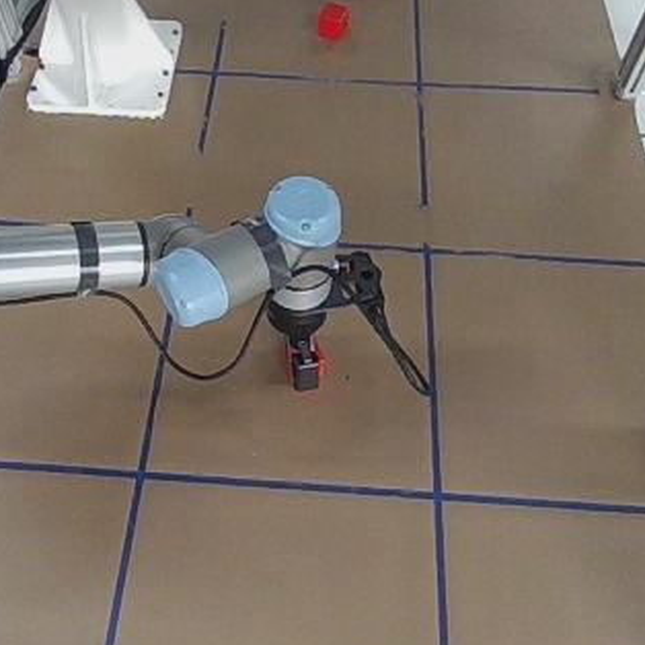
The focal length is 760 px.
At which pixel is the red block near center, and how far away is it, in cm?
(333, 19), 151.8 cm
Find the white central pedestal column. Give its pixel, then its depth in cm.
(99, 54), 137.6 cm
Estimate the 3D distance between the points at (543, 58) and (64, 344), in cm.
106.3
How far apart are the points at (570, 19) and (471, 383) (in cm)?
89.3
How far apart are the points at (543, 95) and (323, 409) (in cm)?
78.2
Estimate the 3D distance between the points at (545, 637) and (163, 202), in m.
0.855
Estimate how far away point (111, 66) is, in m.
1.420
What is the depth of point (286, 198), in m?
0.753
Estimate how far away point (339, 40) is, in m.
1.528
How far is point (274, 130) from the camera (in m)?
1.397
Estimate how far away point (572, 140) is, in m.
1.382
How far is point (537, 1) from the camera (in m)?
1.621
